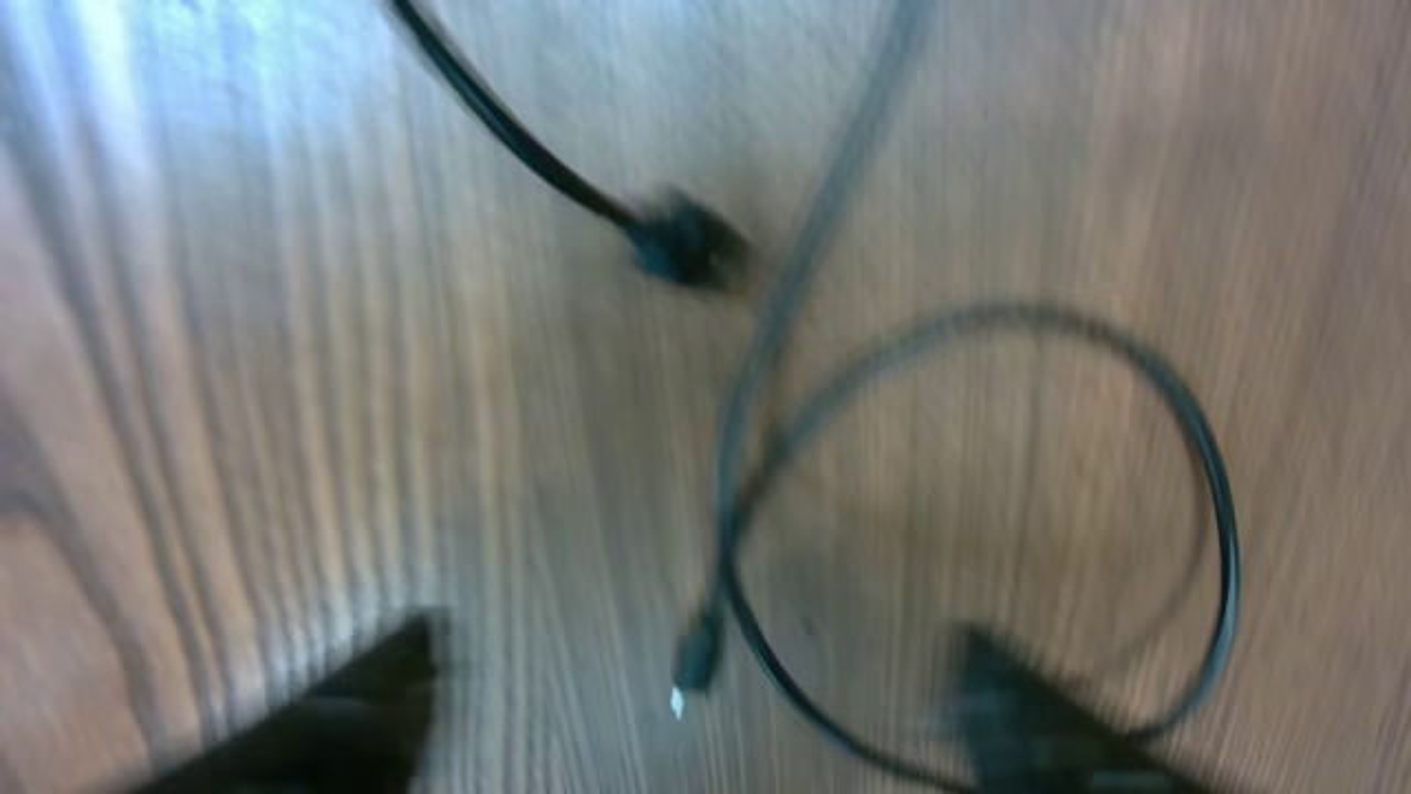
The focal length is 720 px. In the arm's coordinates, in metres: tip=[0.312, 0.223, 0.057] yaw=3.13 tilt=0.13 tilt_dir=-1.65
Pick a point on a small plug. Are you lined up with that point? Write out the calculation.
Small plug: pixel (697, 649)
Where the gripper would land: (701, 446)
Error right in the picture ~ 0.000 m
Error up in the picture ~ -0.055 m
Picture right, in the arm's axes = (cos(yaw), sin(yaw)) = (cos(3.13), sin(3.13)) = (-1.000, 0.012)
Picture up, in the arm's axes = (-sin(yaw), cos(yaw)) = (-0.012, -1.000)
Move = error right * picture right + error up * picture up = 0.000 * (-1.000, 0.012) + (-0.055) * (-0.012, -1.000) = (0.001, 0.055) m
Goal = tip + move = (0.312, 0.223) + (0.001, 0.055) = (0.313, 0.278) m
Distance to move = sqrt(0.001**2 + 0.055**2) = 0.055 m
Lined up (within 0.02 m)? 0.055 >= 0.02, so no
